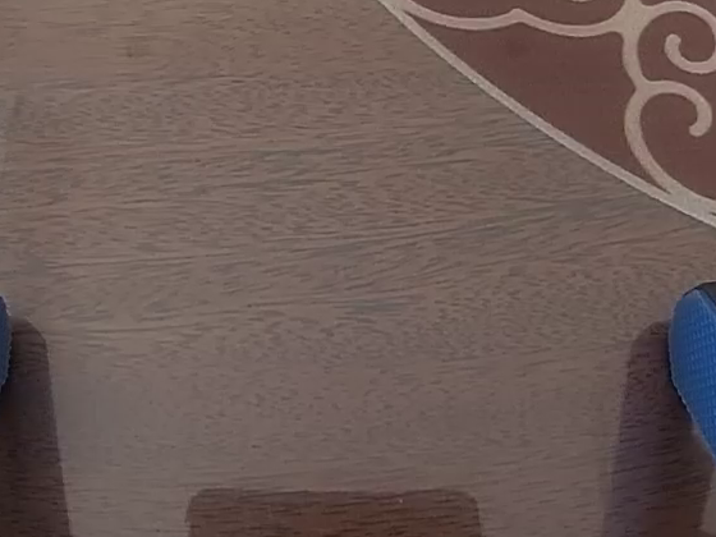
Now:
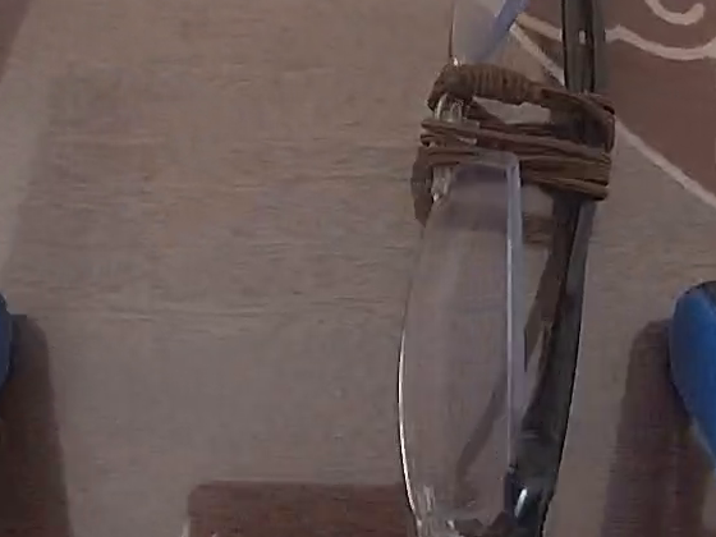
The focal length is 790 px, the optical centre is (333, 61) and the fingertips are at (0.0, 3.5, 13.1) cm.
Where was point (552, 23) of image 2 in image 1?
[446, 12]
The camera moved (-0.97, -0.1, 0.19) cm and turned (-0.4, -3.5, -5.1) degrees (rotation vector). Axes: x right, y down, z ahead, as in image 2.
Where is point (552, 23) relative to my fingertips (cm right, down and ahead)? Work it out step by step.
In image 1: (446, 12)
Lens distortion: too large to triangulate
Depth: about 14.7 cm
Right of the camera = (x - centre x) * depth / focal length = (552 - 333) * 14.7 / 790 = 4.1 cm
Down from the camera = (y - centre y) * depth / focal length = (23 - 61) * 14.7 / 790 = -0.7 cm
From the fingertips = (right, down, depth) - fingertips = (4.1, -0.7, 14.7) - (0.0, 3.5, 13.1) = (4.1, -4.2, 1.6) cm
If I closed now, would that point be between the fingertips? no
